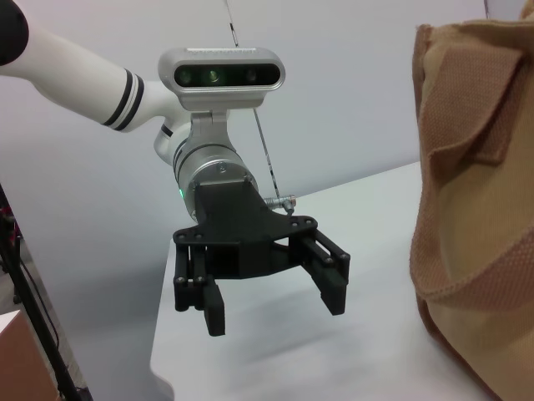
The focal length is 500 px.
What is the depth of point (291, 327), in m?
0.469
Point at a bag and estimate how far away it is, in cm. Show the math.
Pixel: (471, 255)
Edge pixels: (471, 22), (471, 374)
Size in the image = 374 - 22 = 352 px
Physical size ≈ 23.6 cm
Depth = focal length × physical size / size in the image = 500 × 23.6 / 352 = 33.5 cm
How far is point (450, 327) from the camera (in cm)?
35.5
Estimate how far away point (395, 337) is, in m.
0.413
